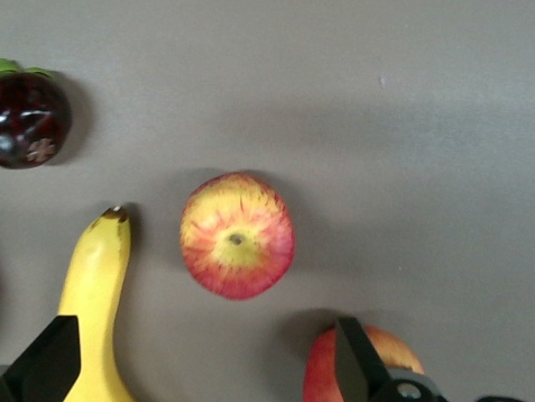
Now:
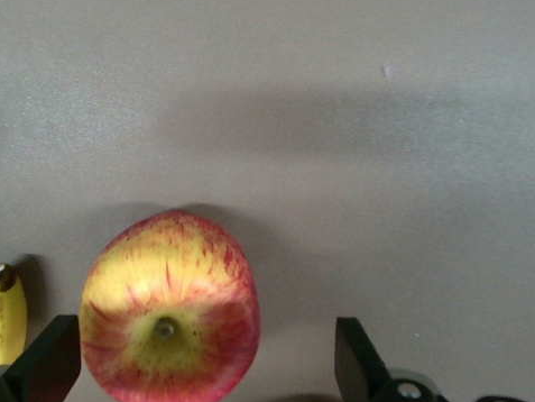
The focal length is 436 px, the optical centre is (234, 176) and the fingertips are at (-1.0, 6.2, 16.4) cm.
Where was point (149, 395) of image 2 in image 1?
[226, 281]
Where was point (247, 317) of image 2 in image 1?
[288, 234]
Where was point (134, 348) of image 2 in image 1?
[217, 251]
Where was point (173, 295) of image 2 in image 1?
[244, 217]
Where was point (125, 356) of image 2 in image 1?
[212, 256]
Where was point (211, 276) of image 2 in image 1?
[267, 207]
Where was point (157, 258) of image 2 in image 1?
[234, 195]
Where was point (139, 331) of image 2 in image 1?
[221, 240]
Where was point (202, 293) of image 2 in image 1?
[261, 217]
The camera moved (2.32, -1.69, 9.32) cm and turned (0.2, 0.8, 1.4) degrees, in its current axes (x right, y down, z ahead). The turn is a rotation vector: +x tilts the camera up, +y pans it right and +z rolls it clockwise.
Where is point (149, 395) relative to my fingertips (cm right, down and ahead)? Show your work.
Same point in image 1: (226, 281)
Lens distortion: small
With the camera's turn undone = (226, 281) rotated by (-0.2, -0.8, -1.4) degrees = (222, 283)
Shift in y = 283 - 395 = -112 px
Pixels from centre = 283 - 176 = 107 px
Depth = (focal length * move down - pixels from centre * move ahead) / shift = (436 * (-1.69) - 107 * 9.32) / (-112) = (-736.84 - 997.24) / (-112) = -1734.08 / (-112) = 15.5 cm
Right of the camera = (x - centre x) * depth / focal length = (149 - 234) * 15.5 / 436 = -3.0 cm
Down from the camera = (y - centre y) * depth / focal length = (395 - 176) * 15.5 / 436 = 7.8 cm
From the fingertips = (right, down, depth) - fingertips = (-3.0, 7.8, 15.5) - (-1.0, 6.2, 16.4) = (-2.0, 1.6, -0.9) cm
Between the fingers? maybe
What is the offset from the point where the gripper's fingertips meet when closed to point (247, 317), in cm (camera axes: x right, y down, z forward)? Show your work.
Same point in image 1: (288, 234)
Lens distortion: small
With the camera's turn undone = (288, 234) rotated by (-0.2, -0.8, -1.4) degrees = (283, 234)
Shift in y = 234 - 317 = -83 px
Pixels from centre = 234 - 176 = 58 px
Depth = (focal length * move down - pixels from centre * move ahead) / shift = (436 * (-1.69) - 58 * 9.32) / (-83) = (-736.84 - 540.56) / (-83) = -1277.4 / (-83) = 15.4 cm
Right of the camera = (x - centre x) * depth / focal length = (247 - 234) * 15.4 / 436 = 0.5 cm
Down from the camera = (y - centre y) * depth / focal length = (317 - 176) * 15.4 / 436 = 5.0 cm
From the fingertips = (right, down, depth) - fingertips = (0.5, 5.0, 15.4) - (-1.0, 6.2, 16.4) = (1.5, -1.2, -1.0) cm
Between the fingers? maybe
